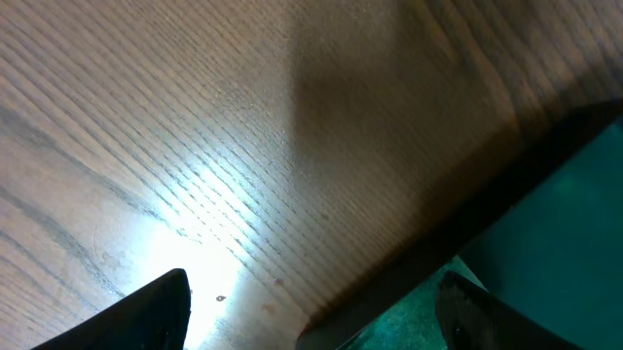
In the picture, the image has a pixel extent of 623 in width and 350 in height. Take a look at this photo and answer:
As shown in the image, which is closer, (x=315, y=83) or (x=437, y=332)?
(x=315, y=83)

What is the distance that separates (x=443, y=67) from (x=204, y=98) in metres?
0.137

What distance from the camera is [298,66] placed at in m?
0.176

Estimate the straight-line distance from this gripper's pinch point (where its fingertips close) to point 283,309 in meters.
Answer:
0.127

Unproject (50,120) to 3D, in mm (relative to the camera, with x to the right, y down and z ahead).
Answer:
(-148, -31, 175)

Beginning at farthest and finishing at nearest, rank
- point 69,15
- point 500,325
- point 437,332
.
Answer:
1. point 437,332
2. point 69,15
3. point 500,325

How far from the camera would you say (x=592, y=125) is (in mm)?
161

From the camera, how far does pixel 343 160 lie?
189 mm

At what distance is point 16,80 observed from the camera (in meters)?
0.170

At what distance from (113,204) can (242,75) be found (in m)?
0.109

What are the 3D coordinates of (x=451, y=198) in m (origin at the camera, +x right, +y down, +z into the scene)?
(0.086, 0.015, 0.197)

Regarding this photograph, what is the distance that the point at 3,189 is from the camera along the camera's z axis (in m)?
0.182

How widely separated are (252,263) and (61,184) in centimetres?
12.1

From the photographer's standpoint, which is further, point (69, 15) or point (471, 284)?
point (69, 15)

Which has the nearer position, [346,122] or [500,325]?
[500,325]

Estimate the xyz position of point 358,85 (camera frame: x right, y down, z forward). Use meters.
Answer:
(0.026, -0.052, 0.180)

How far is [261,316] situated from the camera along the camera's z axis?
0.684ft

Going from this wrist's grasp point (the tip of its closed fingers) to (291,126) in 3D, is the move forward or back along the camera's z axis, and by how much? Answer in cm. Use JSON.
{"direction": "forward", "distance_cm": 8.8}

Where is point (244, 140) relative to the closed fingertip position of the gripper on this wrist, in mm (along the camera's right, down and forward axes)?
(-39, -54, 88)

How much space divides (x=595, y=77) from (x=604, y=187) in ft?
0.229

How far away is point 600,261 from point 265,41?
258 millimetres

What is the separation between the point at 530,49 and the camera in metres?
0.180

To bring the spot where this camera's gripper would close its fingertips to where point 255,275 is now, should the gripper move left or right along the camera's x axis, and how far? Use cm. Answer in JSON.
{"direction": "left", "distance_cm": 3.6}

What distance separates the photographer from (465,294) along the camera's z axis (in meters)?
0.078

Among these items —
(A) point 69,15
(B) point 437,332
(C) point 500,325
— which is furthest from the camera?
(B) point 437,332

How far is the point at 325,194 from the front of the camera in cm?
19.3

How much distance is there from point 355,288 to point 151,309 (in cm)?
15.5
